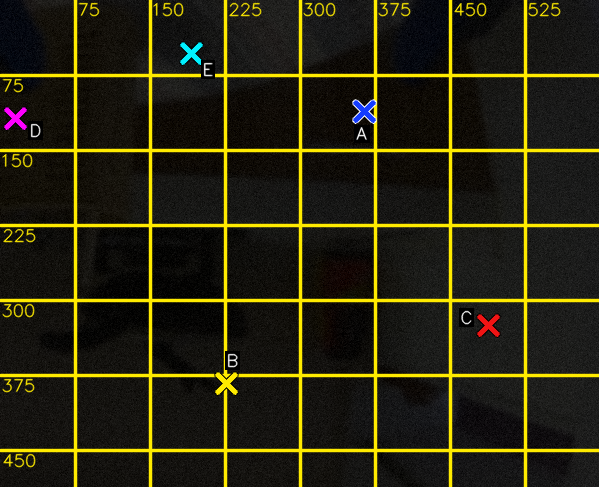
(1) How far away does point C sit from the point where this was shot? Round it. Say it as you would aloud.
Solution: Twenty-three inches
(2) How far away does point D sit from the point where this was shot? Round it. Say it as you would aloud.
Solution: Nine inches
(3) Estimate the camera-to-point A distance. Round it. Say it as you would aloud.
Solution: Twenty-two inches
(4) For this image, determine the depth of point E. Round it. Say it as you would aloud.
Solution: Thirteen inches
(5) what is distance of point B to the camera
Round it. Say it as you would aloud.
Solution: Forty-one inches
